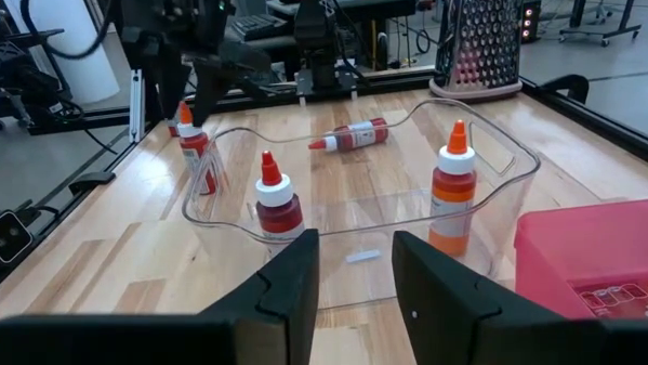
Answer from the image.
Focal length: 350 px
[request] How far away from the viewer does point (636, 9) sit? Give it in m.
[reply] roughly 5.004 m
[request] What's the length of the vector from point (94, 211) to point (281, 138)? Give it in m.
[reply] roughly 0.292 m
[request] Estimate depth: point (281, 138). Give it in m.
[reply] roughly 0.597 m
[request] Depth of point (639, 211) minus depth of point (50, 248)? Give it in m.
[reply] roughly -0.142 m
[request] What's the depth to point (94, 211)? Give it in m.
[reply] roughly 0.454 m
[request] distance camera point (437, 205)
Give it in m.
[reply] roughly 0.297 m
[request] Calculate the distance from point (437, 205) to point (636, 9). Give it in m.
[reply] roughly 6.902 m
